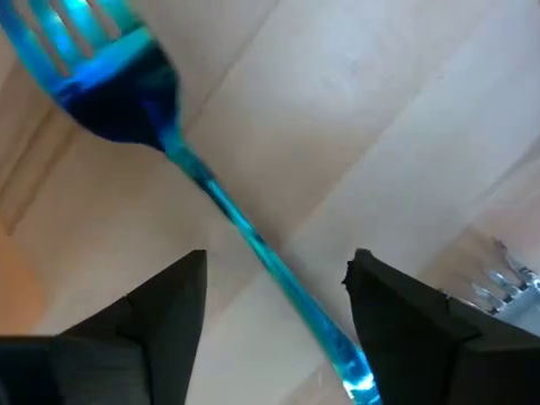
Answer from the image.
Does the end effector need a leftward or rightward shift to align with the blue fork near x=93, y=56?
left

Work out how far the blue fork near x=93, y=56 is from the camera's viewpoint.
8 cm

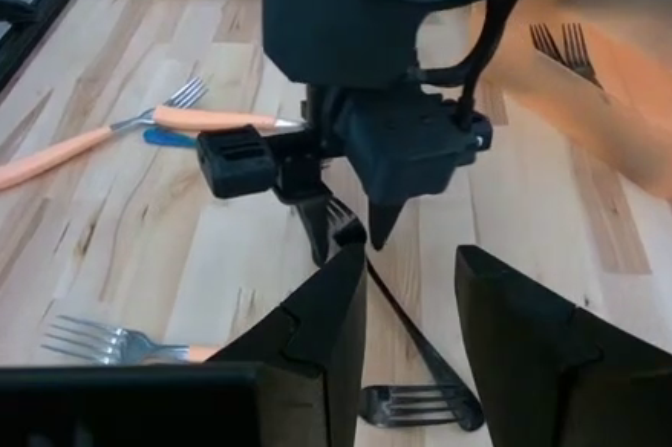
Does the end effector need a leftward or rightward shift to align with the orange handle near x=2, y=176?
left

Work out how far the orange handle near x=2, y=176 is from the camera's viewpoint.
40 cm

